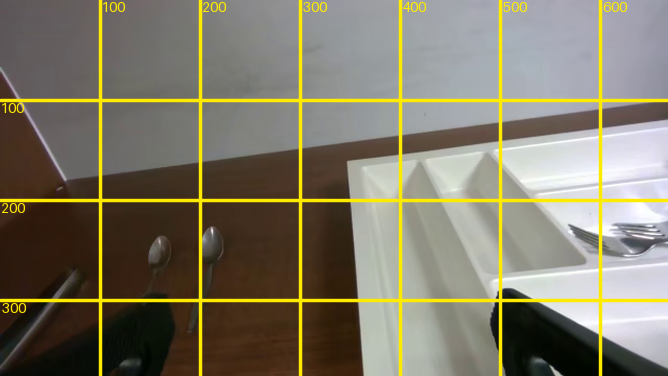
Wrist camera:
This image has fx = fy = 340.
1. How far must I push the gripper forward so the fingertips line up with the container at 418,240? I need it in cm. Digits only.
24.0
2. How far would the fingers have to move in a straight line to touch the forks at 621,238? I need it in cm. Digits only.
36.3
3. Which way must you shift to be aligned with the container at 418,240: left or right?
right
